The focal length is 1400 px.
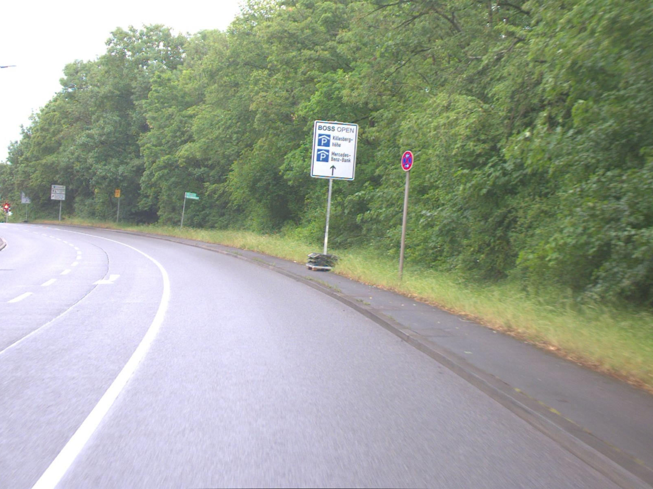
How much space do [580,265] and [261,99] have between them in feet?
138

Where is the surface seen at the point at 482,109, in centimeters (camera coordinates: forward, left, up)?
(2810, -313, 268)

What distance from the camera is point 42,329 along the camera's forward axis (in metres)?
19.6

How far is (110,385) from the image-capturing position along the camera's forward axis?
12805 millimetres

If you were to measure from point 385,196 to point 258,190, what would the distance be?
27835mm

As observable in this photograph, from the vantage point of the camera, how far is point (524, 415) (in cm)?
1099

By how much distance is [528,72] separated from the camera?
90.2 ft

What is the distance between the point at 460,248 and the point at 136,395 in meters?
23.2

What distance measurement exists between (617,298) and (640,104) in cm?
302

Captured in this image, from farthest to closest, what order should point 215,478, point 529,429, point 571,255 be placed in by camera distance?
point 571,255, point 529,429, point 215,478

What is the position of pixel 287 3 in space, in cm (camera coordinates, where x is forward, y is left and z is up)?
(6489, 180, 1116)

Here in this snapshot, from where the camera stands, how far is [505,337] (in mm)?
17568

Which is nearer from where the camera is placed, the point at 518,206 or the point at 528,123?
the point at 528,123

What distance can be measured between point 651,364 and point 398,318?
7.86 meters

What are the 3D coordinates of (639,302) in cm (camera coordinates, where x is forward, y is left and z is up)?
(2247, -501, -92)

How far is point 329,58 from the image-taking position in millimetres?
52284

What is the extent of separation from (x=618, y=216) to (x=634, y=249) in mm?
529

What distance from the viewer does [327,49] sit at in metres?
51.8

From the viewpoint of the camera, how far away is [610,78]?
2426cm

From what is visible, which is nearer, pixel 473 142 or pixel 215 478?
pixel 215 478

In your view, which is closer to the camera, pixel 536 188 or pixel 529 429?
pixel 529 429

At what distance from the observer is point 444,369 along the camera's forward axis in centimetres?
1457

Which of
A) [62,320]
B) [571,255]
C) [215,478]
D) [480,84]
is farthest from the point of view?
[480,84]
